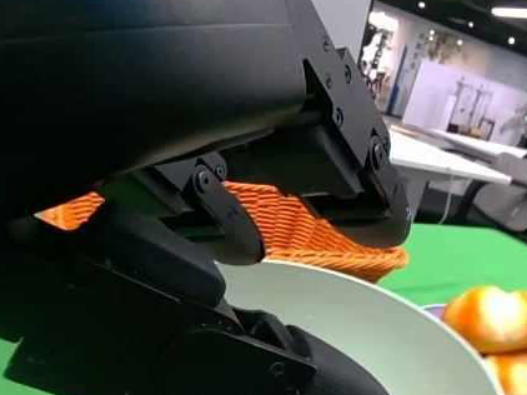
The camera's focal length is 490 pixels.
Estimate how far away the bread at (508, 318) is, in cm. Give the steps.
True span ≈ 4.7 cm
Edges: (508, 293), (508, 351)
Span in the image = 351 - 293 = 58 px
Distance = focal length × true span / span in the image = 490 × 4.7 / 58 = 39.7 cm
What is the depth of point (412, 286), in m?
0.592
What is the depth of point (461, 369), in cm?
29.1
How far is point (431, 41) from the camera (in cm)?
539.4
